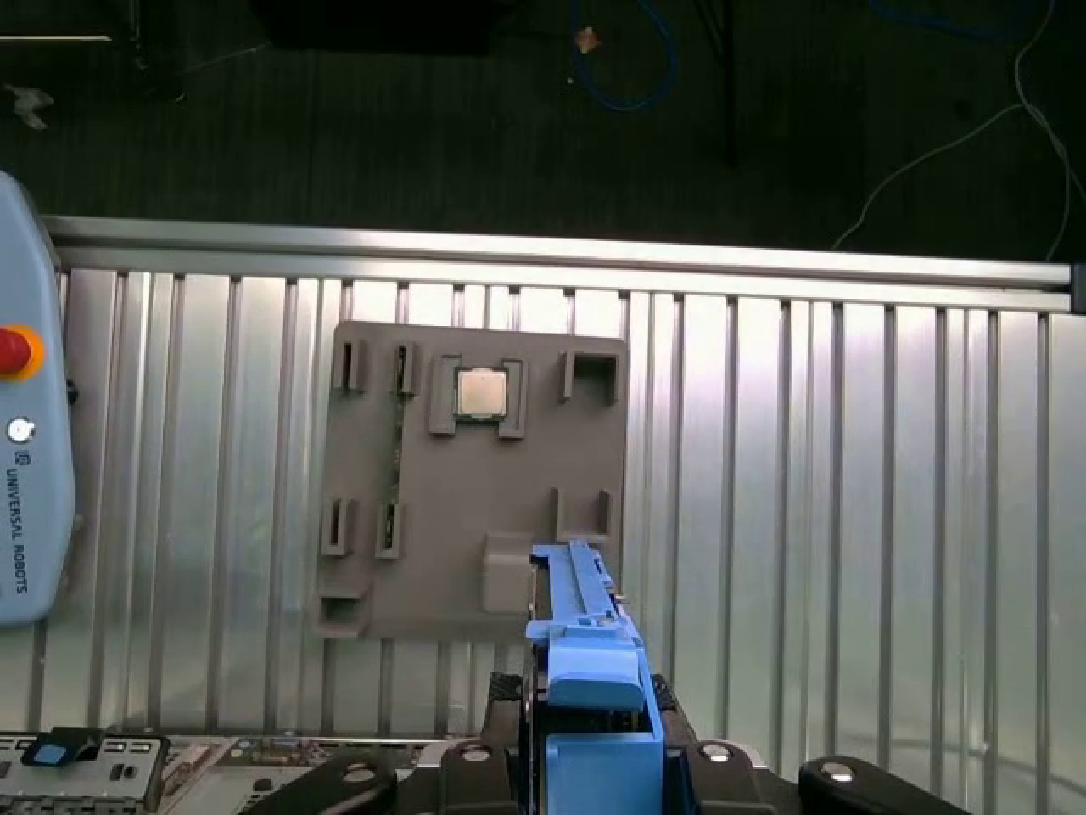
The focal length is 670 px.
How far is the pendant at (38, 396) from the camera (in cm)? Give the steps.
True span ~ 26.2 cm
Endpoints: (38, 216), (38, 620)
Span in pixels = 620 - 216 = 404 px
Depth = focal length * true span / span in pixels = 670 * 26.2 / 404 = 43.5 cm
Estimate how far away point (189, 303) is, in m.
0.47
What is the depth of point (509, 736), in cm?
11.9
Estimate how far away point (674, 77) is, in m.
1.32
